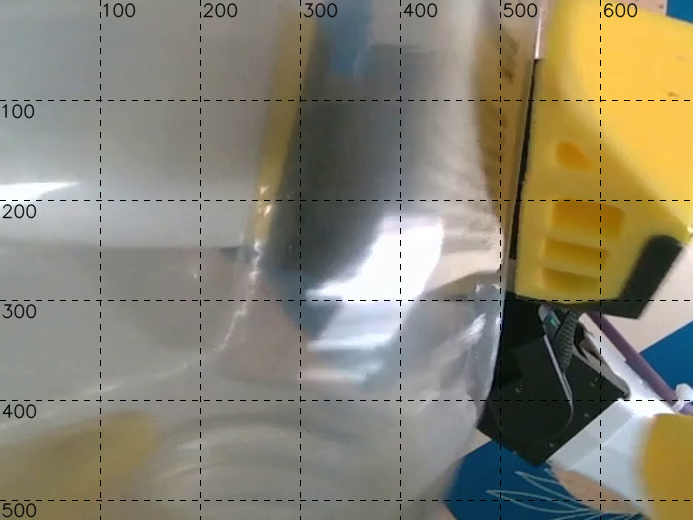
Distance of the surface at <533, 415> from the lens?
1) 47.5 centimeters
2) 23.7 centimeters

2

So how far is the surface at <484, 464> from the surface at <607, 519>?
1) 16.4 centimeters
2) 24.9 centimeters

1

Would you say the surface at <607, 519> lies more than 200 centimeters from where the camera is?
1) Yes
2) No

2

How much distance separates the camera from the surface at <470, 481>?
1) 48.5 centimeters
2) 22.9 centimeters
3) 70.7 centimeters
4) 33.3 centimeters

3

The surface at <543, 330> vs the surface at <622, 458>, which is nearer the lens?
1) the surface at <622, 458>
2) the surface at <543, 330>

2

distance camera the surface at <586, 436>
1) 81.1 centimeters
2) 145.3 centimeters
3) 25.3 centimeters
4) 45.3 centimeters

3

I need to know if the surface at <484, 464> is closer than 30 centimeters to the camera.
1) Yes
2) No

2

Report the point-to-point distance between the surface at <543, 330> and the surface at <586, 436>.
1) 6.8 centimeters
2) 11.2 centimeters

1

